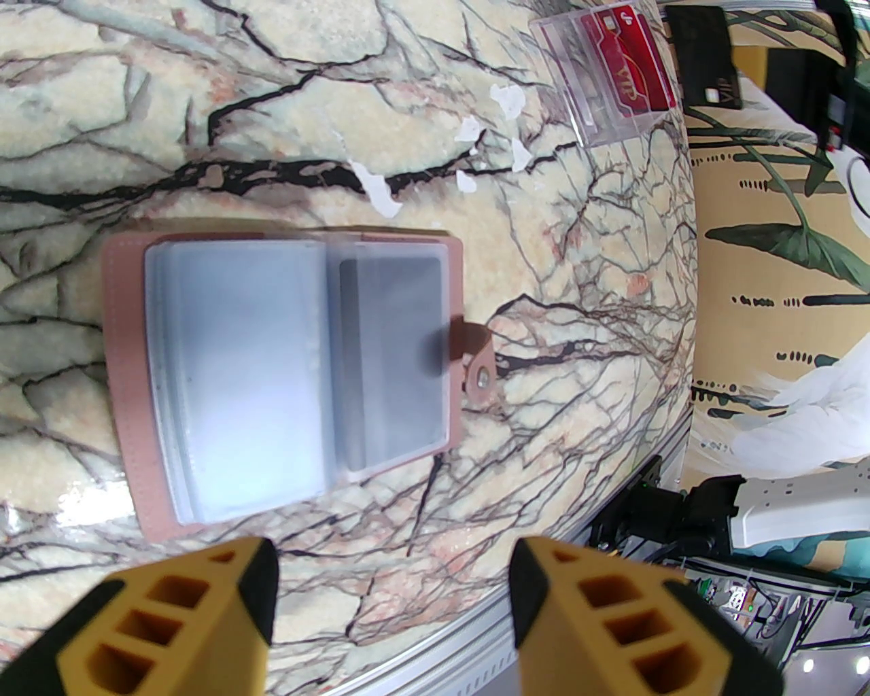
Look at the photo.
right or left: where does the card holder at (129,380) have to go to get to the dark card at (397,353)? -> right
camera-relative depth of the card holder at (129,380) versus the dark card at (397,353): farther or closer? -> closer
